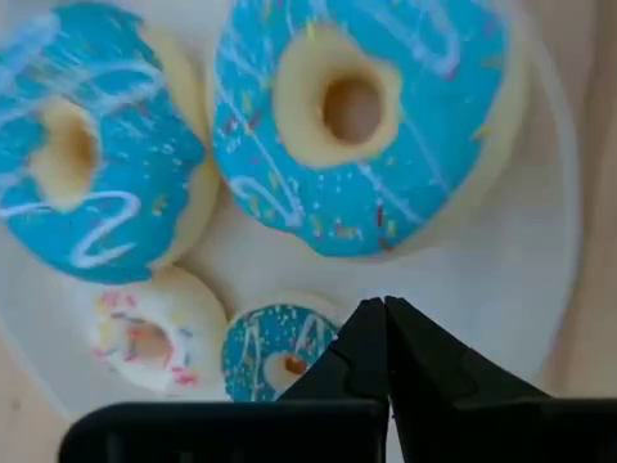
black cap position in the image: Not in view
pixel of the tiny blue donut: x=274, y=354
the spot at x=531, y=23 camera depth: 0.112 metres
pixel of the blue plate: No blue plate in view
white plate (x, y): x=543, y=259
small white donut (x, y): x=145, y=340
